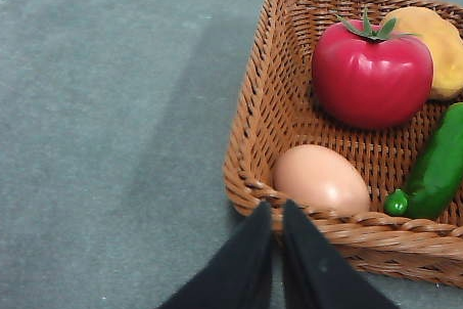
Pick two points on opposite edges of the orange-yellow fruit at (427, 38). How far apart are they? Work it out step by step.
True span ≈ 8.5 cm
Endpoints: (406, 7), (461, 90)
Apparent span = √((461 − 406)² + (90 − 7)²) = 100 px
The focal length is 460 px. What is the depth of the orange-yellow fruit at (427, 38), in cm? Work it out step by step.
Depth = focal length × true span ÷ apparent span = 460 × 8.5 ÷ 100 = 39.1 cm
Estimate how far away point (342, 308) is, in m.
0.074
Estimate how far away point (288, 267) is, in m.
0.107
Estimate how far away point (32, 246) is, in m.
0.243
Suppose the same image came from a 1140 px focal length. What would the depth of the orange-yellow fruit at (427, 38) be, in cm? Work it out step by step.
Depth = focal length × true span ÷ apparent span = 1140 × 8.5 ÷ 100 = 96.9 cm
